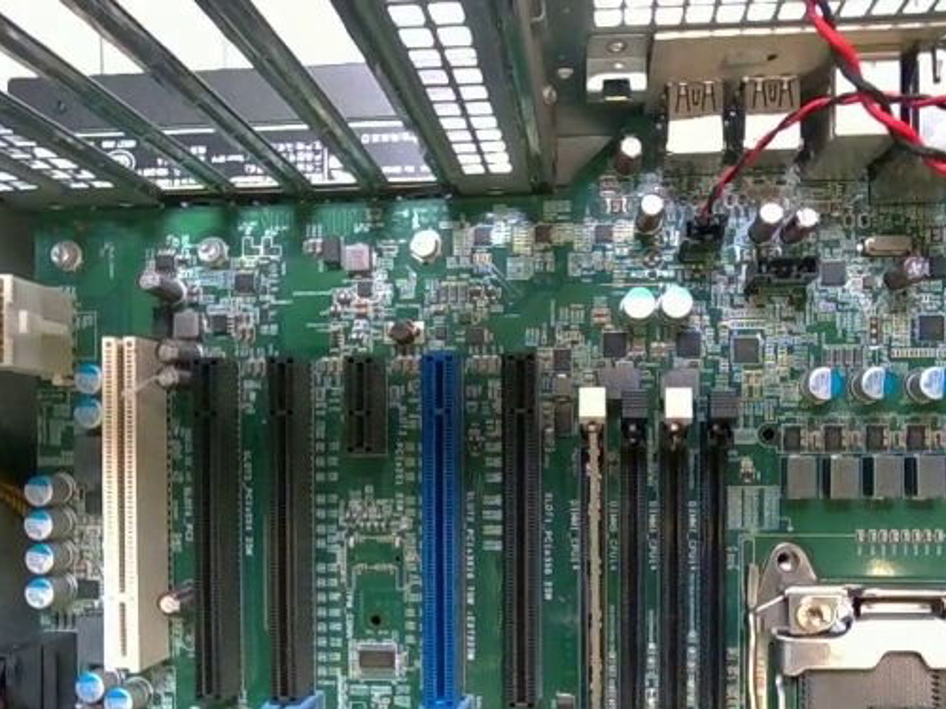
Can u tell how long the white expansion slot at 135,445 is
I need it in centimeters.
8.5
